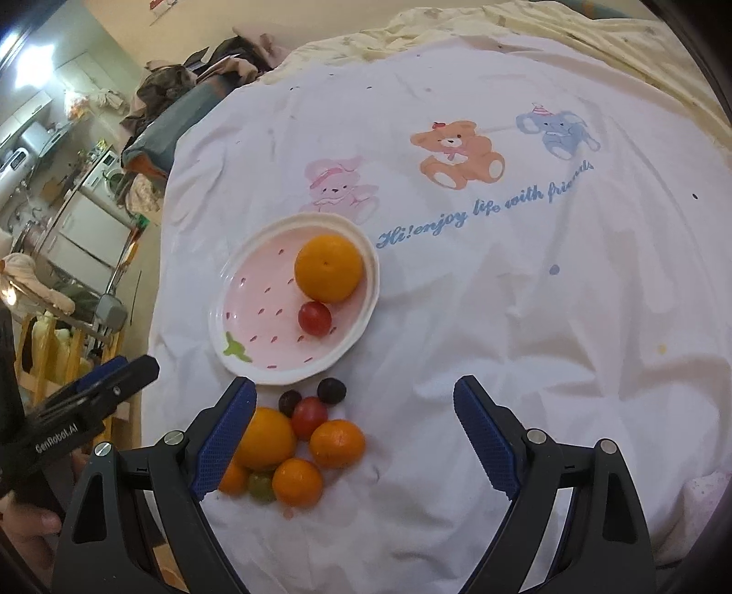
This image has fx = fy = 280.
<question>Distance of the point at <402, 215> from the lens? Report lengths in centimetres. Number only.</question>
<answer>29.2</answer>
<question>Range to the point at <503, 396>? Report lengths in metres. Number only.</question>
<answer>0.179</answer>
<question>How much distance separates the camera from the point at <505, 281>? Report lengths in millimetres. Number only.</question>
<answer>218</answer>
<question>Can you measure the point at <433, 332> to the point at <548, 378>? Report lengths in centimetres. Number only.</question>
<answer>10.2</answer>
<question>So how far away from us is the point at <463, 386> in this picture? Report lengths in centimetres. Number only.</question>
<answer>10.3</answer>
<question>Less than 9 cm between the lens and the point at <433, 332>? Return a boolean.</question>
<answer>False</answer>
